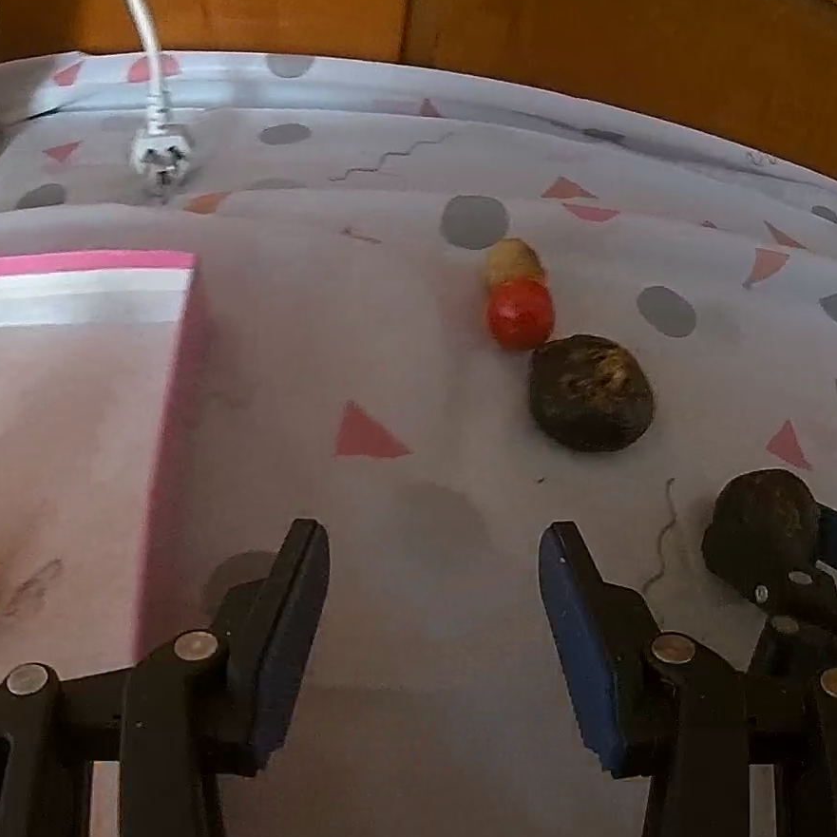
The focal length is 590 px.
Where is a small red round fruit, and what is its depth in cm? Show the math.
Pixel: (518, 315)
Edges: (520, 277), (520, 350)
Span in the image = 350 − 277 = 73 px
Actual span ≈ 2.7 cm
Distance = focal length × actual span / span in the image = 590 × 2.7 / 73 = 21.8 cm
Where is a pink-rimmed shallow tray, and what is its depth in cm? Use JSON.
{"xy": [32, 414], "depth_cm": 16.3}
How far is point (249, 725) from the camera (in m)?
0.06
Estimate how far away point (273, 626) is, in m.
0.08
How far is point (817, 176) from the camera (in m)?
0.38
